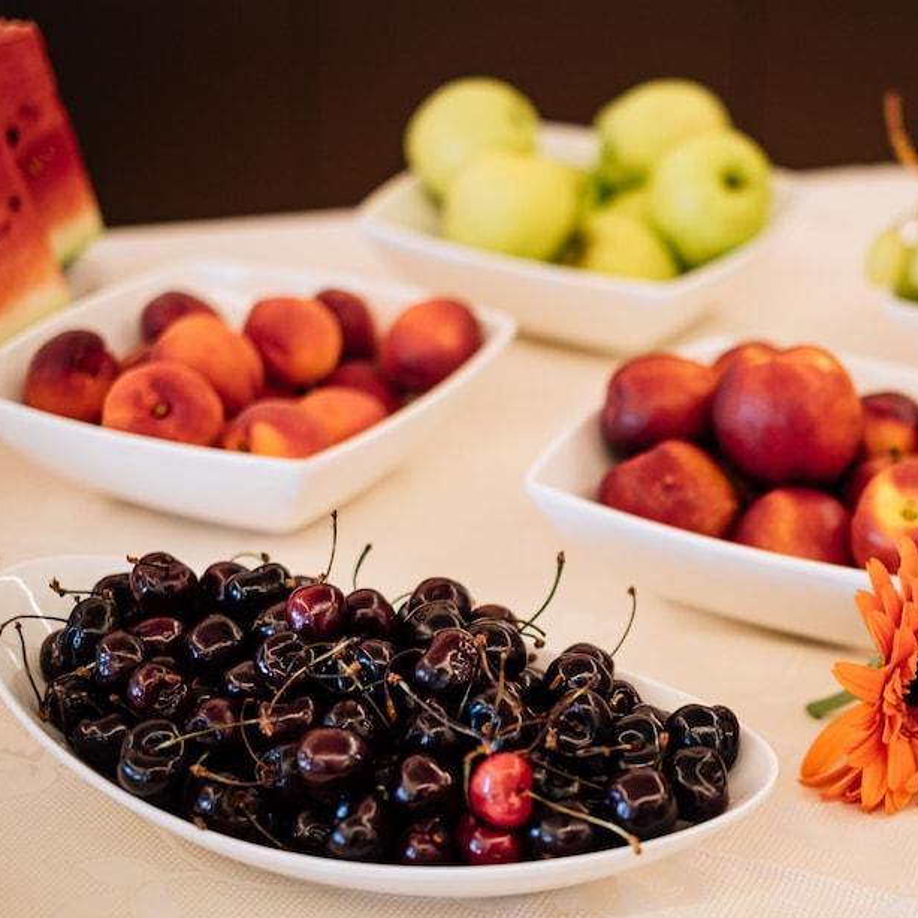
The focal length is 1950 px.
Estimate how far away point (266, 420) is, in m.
0.91
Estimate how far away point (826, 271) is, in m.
1.24
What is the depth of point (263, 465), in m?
0.88
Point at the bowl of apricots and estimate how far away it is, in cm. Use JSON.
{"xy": [235, 386], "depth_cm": 95.2}
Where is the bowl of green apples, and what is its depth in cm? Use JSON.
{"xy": [582, 208], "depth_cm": 115.6}
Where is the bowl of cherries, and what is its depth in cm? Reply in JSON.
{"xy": [356, 725], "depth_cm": 71.4}
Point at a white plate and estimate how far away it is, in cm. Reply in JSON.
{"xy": [308, 866], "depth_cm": 70.7}
